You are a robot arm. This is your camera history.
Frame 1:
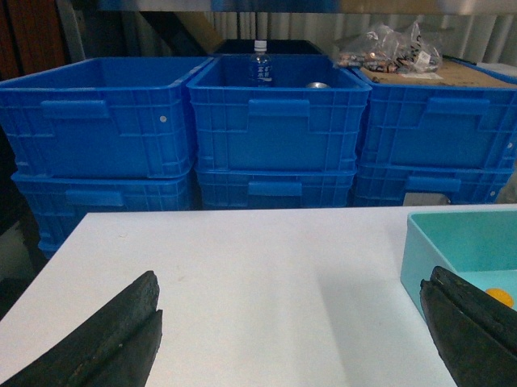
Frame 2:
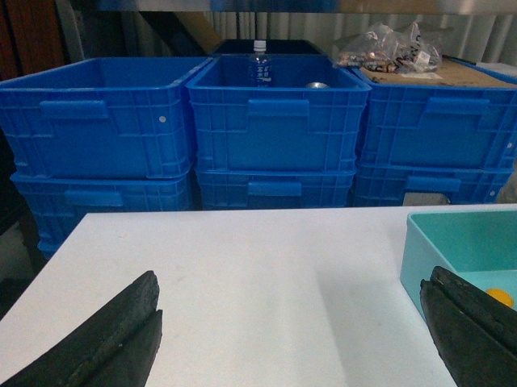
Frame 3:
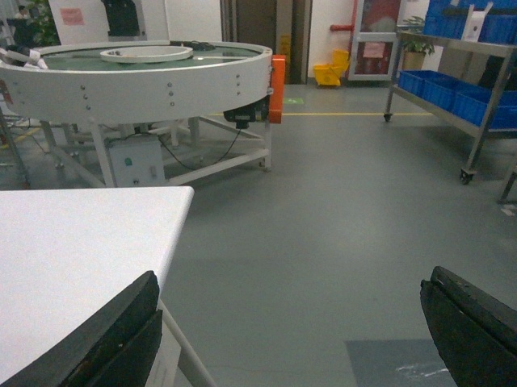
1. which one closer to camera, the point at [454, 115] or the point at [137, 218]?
point at [137, 218]
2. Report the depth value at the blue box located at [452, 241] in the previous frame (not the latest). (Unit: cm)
43
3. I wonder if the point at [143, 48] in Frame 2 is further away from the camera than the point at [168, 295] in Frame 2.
yes
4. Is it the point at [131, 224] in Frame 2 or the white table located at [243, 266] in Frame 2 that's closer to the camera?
white table located at [243, 266] in Frame 2
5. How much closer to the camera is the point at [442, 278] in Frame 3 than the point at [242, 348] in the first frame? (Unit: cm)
26
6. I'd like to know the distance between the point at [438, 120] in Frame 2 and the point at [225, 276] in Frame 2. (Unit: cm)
48
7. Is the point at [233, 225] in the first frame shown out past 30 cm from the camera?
yes
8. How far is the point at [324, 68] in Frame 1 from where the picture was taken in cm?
89
